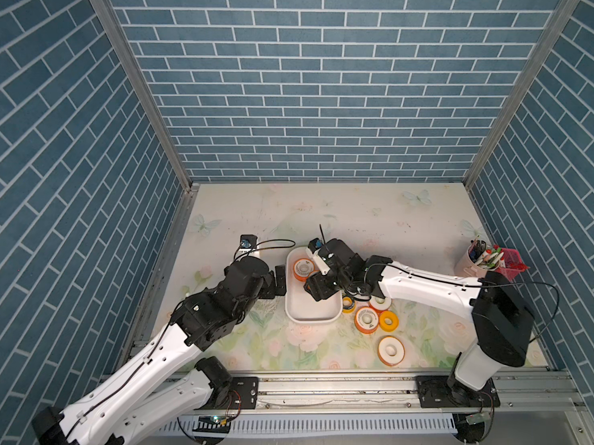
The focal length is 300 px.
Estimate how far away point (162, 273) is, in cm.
99.8
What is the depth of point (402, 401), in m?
0.74
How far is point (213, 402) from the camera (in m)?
0.65
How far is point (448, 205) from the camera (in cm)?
117.9
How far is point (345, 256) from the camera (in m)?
0.66
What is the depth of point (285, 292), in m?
0.67
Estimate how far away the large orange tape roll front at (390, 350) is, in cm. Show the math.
Opposite edges: (384, 363), (397, 338)
True size: about 7.6 cm
Size in the image = sqrt((397 - 384)^2 + (363 - 338)^2) = 28 px
Depth = focal length * true size / size in the image = 300 * 7.6 / 28 = 81.4 cm
